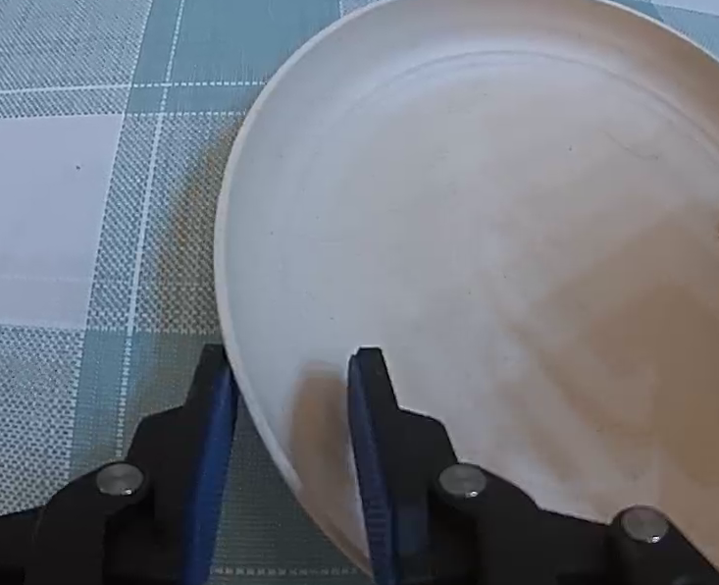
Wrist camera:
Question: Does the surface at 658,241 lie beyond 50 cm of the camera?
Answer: No

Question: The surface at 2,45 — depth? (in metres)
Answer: 0.212 m

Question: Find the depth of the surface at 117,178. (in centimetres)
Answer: 18.9 cm

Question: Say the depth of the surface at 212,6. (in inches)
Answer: 9.1 in

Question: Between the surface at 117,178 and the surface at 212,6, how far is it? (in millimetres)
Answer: 96 mm

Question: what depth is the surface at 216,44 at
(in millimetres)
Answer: 220 mm

